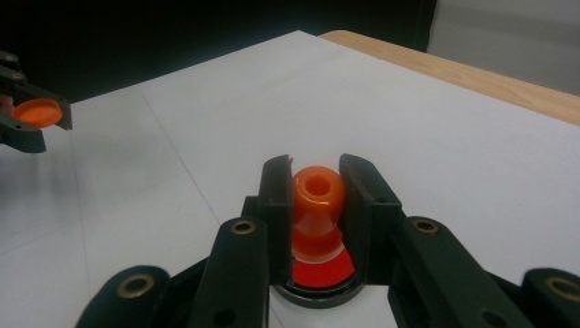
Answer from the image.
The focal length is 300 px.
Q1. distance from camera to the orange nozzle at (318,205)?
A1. The estimated depth of the orange nozzle at (318,205) from the camera is 9.0 centimetres.

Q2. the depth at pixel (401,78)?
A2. Seen from the camera, pixel (401,78) lies at a depth of 36.5 centimetres.

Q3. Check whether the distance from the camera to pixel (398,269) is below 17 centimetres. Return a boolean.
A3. True

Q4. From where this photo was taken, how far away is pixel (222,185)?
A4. From the lens, pixel (222,185) is about 25.5 centimetres away.

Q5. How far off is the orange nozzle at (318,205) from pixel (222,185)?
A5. The distance of pixel (222,185) from the orange nozzle at (318,205) is about 17.8 centimetres.

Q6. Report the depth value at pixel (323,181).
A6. From where the picture was taken, pixel (323,181) is about 9.5 centimetres away.

